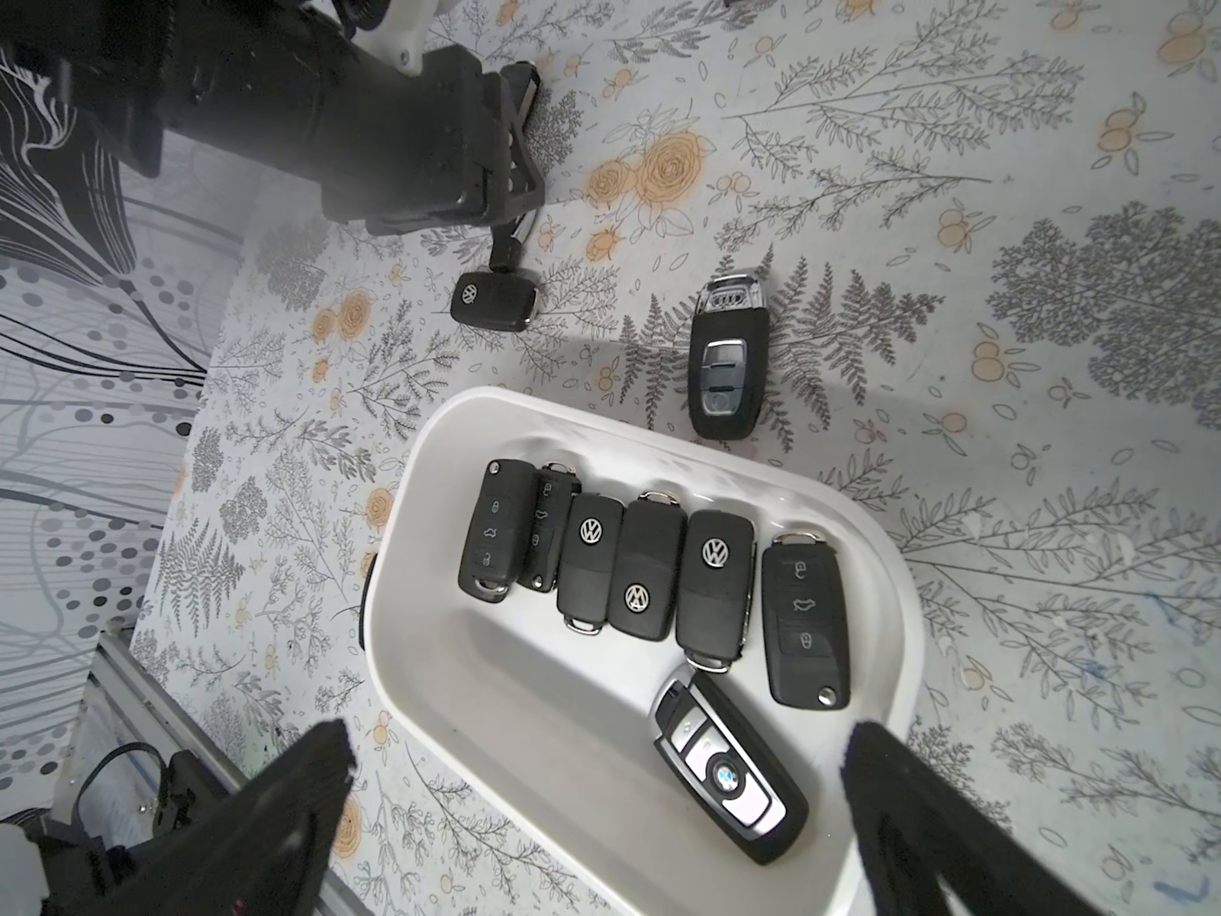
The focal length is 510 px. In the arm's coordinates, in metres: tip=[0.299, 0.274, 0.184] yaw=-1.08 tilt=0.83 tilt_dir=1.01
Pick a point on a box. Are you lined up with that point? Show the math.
Box: at (894, 556)
Spot straight below the gripper: (763, 660)
Error right in the image ≈ 0.053 m
Error up in the image ≈ 0.037 m
Image right, in the arm's axes = (cos(yaw), sin(yaw)) = (cos(-1.08), sin(-1.08)) = (0.471, -0.882)
Image up, in the arm's axes = (-sin(yaw), cos(yaw)) = (0.882, 0.471)
Move = error right × image right + error up × image up = 0.053 × (0.471, -0.882) + 0.037 × (0.882, 0.471) = (0.058, -0.029) m
Target = tip + move = (0.299, 0.274) + (0.058, -0.029) = (0.357, 0.245) m
Length of the move = √(0.058² + (-0.029)²) = 0.065 m
Lined up (within 0.02 m)? 0.065 ≥ 0.02, so no
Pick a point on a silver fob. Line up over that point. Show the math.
Silver fob: at (732, 773)
Spot straight below the gripper: (763, 660)
Error right in the image ≈ -0.017 m
Error up in the image ≈ -0.045 m
Image right, in the arm's axes = (cos(yaw), sin(yaw)) = (cos(-1.08), sin(-1.08)) = (0.471, -0.882)
Image up, in the arm's axes = (-sin(yaw), cos(yaw)) = (0.882, 0.471)
Move = error right × image right + error up × image up = -0.017 × (0.471, -0.882) + (-0.045) × (0.882, 0.471) = (-0.048, -0.006) m
Target = tip + move = (0.299, 0.274) + (-0.048, -0.006) = (0.251, 0.268) m
Length of the move = √((-0.048)² + (-0.006)²) = 0.048 m
Already lined up (within 0.02 m)? 0.048 ≥ 0.02, so no
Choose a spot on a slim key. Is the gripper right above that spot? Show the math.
Slim key: at (729, 369)
Spot straight below the gripper: (763, 660)
Error right in the image ≈ -0.007 m
Error up in the image ≈ 0.126 m
Image right, in the arm's axes = (cos(yaw), sin(yaw)) = (cos(-1.08), sin(-1.08)) = (0.471, -0.882)
Image up, in the arm's axes = (-sin(yaw), cos(yaw)) = (0.882, 0.471)
Move = error right × image right + error up × image up = -0.007 × (0.471, -0.882) + 0.126 × (0.882, 0.471) = (0.108, 0.066) m
Target = tip + move = (0.299, 0.274) + (0.108, 0.066) = (0.407, 0.340) m
Length of the move = √(0.108² + 0.066²) = 0.127 m
Lined up (within 0.02 m)? 0.127 ≥ 0.02, so no
